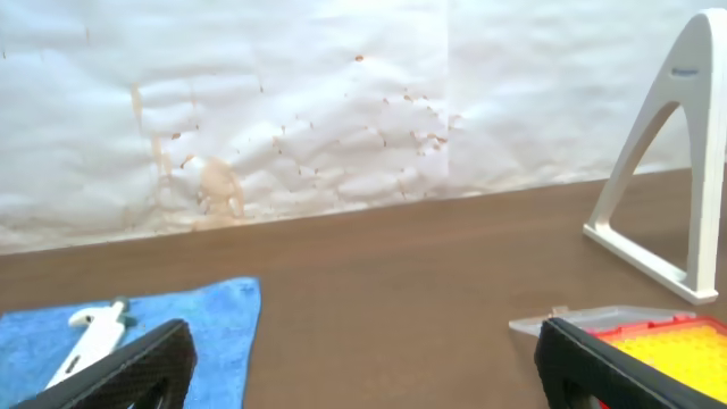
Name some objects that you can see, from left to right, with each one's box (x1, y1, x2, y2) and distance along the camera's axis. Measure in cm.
1. blue towel: [0, 278, 261, 409], 39.6 cm
2. white plastic tool: [45, 299, 129, 389], 37.2 cm
3. clear plastic lid: [509, 306, 695, 337], 35.4 cm
4. white plastic stand: [584, 9, 727, 304], 35.6 cm
5. yellow and red tray: [591, 316, 727, 403], 25.6 cm

